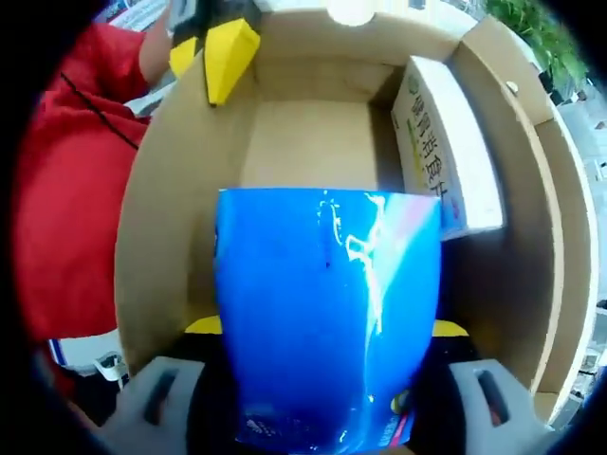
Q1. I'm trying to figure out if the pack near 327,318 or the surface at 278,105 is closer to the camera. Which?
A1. the pack near 327,318

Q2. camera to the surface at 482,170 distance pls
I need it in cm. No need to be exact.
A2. roughly 7cm

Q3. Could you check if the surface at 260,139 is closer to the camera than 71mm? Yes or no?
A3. no

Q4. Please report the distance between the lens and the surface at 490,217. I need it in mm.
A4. roughly 61mm

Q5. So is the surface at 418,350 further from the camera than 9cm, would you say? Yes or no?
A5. no

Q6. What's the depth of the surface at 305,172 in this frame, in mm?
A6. roughly 136mm

